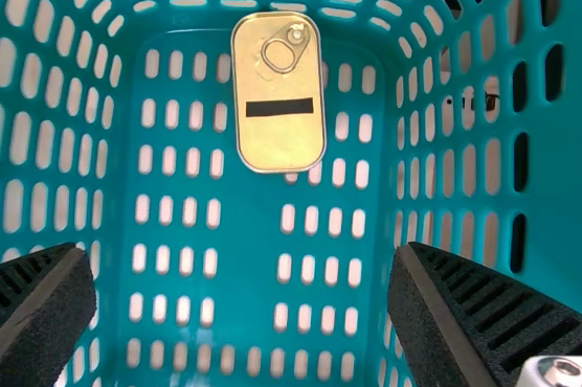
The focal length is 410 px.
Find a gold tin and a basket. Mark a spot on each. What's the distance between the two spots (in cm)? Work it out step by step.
Gold tin: at (275, 46), depth ≈ 26.0 cm
Basket: at (239, 350), depth ≈ 30.9 cm
Offset across the image ≈ 21.2 cm
Depth offset = 30.9 − 26.0 = 4.9 cm
Total distance = √(offset across the image² + depth offset²) = √(21.2² + 4.9²) = 21.8 cm
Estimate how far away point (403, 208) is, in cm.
27.5
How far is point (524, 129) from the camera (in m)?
0.173
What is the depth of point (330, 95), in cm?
30.8
